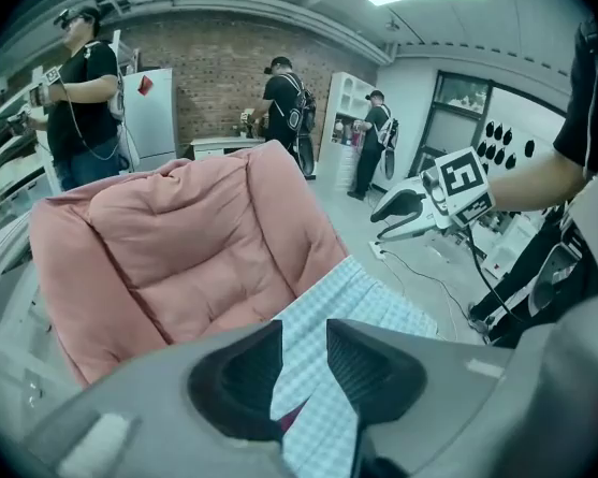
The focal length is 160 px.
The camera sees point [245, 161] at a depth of 0.40 metres.
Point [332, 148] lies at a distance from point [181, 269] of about 2.78 metres.
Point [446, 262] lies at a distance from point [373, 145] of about 1.87 metres.
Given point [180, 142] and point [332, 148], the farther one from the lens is point [332, 148].
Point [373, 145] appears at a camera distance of 2.09 metres.
